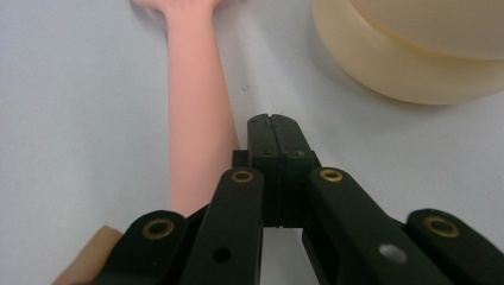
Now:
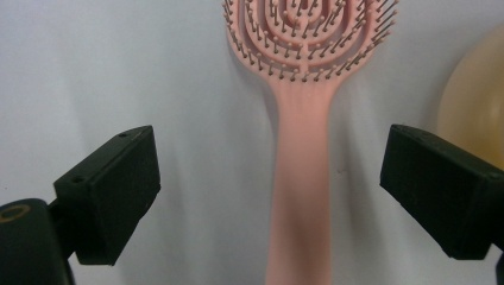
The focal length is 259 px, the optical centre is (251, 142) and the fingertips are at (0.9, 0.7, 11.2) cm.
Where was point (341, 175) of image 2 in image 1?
[246, 92]
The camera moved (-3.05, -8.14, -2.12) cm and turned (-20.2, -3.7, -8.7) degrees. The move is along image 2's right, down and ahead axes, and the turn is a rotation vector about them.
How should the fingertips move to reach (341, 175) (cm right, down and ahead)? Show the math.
In image 1: (246, 92)
Lens distortion: small
With the camera's turn undone = (246, 92) rotated by (20.2, 3.7, 8.7) degrees = (280, -13)
Disparity in y = -13 - 175 = -188 px
Pixels from centre = -13 - 142 = -155 px
Depth = (focal length · move down - pixels from centre · move ahead) / disparity = (259 · (-8.14) - (-155) · (-2.12)) / (-188) = (-2108.26 - 328.6) / (-188) = -2436.86 / (-188) = 13.0 cm
Right of the camera = (x - centre x) · depth / focal length = (341 - 251) · 13.0 / 259 = 4.5 cm
Down from the camera = (y - centre y) · depth / focal length = (175 - 142) · 13.0 / 259 = 1.7 cm
From the fingertips = (right, down, depth) - fingertips = (4.5, 1.7, 13.0) - (0.9, 0.7, 11.2) = (3.6, 1.0, 1.8) cm
Would the fingertips close on that exact spot? maybe
